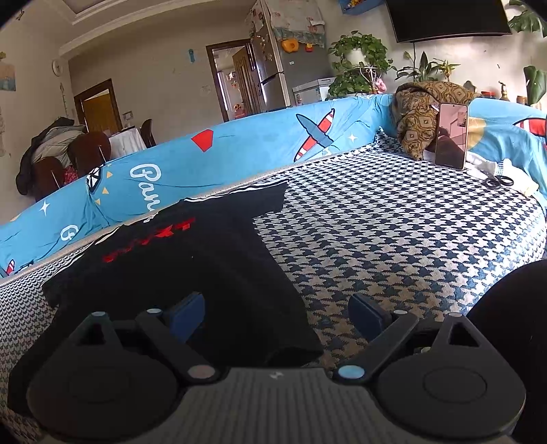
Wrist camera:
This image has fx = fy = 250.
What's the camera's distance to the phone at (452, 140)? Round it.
0.4 metres
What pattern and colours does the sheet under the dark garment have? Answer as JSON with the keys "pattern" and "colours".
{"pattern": "checked", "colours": ["black", "white"]}
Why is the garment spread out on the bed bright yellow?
It isn't yellow; it's black.
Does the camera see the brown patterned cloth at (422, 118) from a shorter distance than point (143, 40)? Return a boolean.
True
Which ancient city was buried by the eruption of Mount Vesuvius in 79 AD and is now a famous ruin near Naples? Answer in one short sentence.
The city was Pompeii.
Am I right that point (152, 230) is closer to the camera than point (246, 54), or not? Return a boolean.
True
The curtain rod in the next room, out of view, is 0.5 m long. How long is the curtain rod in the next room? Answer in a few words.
0.5 m long
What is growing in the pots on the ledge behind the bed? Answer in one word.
Plants
